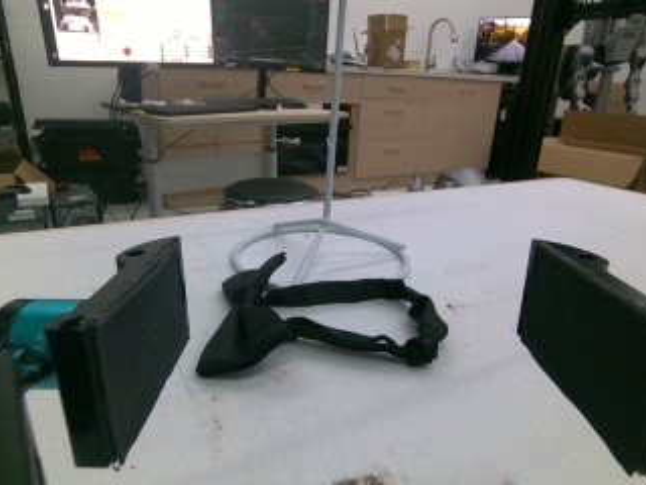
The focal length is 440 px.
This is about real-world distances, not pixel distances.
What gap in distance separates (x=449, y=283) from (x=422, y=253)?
0.06 metres

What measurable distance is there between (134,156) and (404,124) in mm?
1899

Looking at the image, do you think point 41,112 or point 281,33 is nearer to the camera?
point 281,33

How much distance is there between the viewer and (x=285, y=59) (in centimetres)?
193.3

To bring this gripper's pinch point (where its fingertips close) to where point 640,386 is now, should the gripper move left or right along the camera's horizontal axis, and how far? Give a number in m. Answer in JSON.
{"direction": "right", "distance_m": 0.042}

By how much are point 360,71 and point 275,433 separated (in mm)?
3060

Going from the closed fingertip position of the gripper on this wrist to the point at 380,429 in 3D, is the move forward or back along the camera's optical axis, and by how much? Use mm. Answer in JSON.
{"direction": "forward", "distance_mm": 68}

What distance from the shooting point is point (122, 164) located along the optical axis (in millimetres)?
2630

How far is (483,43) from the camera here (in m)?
3.65

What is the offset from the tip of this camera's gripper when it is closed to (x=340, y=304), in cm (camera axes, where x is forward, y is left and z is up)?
(16.8, -0.4, -3.2)

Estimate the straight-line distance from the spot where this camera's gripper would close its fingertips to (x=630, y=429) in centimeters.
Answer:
6.5

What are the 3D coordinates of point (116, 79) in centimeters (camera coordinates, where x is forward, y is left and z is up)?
(278.6, 134.0, 105.1)

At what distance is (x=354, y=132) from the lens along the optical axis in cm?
310.2

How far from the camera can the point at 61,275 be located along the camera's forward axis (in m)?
0.30

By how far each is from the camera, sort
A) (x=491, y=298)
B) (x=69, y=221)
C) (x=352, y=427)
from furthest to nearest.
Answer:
(x=69, y=221) > (x=491, y=298) > (x=352, y=427)

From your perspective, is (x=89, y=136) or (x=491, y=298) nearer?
(x=491, y=298)

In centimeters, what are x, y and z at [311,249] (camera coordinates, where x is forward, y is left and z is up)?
(35.4, 0.9, -0.6)

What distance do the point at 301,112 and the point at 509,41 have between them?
2663 millimetres

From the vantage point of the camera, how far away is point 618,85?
3486mm

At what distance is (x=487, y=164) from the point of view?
12.496 ft

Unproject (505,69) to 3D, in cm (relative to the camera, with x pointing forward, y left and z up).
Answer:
(363.5, -150.2, 142.2)

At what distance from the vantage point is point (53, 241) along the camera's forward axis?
35.5 cm

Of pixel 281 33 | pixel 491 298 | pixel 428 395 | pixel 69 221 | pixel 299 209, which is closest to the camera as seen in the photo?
pixel 428 395

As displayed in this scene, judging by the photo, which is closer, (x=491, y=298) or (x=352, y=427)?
(x=352, y=427)

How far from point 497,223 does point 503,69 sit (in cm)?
371.3

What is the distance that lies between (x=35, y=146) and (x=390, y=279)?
2.79 meters

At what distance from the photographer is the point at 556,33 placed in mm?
1445
